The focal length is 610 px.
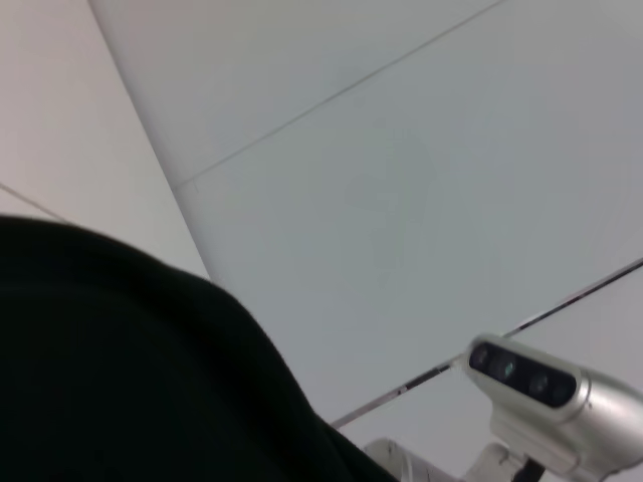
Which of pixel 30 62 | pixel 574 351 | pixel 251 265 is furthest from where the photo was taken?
pixel 251 265

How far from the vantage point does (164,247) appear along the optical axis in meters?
0.67

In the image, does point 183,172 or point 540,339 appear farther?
point 183,172

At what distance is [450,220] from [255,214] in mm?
250

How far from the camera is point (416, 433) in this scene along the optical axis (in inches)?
27.25

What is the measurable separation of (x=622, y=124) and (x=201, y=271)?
533 millimetres

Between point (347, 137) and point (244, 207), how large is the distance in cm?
16.4

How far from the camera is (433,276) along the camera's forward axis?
73.2 centimetres

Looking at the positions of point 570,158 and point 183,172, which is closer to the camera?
point 570,158

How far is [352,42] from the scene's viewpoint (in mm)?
833

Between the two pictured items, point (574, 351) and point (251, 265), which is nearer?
point (574, 351)

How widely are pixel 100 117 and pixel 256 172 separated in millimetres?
208

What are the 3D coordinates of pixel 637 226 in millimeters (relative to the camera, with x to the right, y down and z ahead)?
(362, -21, 693)

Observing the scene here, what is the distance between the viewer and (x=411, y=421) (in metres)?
0.70

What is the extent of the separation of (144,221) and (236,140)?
0.23 meters

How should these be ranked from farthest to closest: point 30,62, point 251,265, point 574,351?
point 251,265 → point 574,351 → point 30,62

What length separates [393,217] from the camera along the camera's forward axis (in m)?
0.76

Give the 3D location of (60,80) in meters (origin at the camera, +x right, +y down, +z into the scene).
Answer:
(-0.261, -0.169, 0.636)

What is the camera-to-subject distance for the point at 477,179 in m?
0.75

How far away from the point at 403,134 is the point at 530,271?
9.16 inches

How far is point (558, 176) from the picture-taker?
2.389 ft

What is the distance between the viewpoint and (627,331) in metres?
0.67

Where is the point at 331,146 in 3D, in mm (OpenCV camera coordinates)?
(22, -130, 803)
